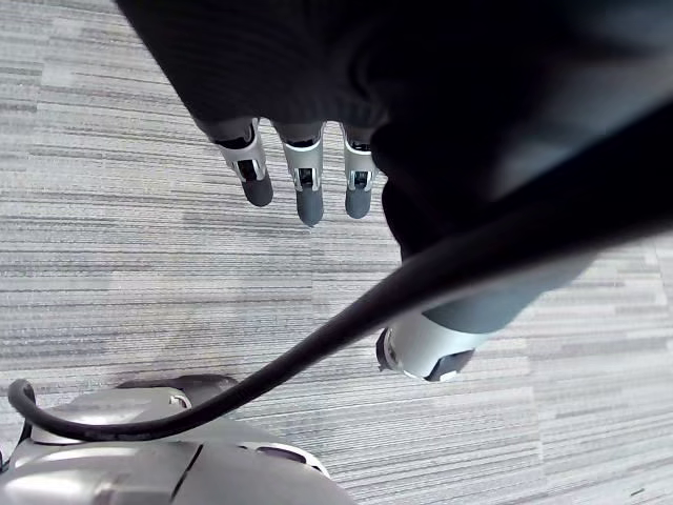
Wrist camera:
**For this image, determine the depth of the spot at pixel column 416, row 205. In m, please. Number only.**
0.066

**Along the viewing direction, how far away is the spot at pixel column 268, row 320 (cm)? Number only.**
48.8

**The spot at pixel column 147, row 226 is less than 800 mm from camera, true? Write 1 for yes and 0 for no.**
1

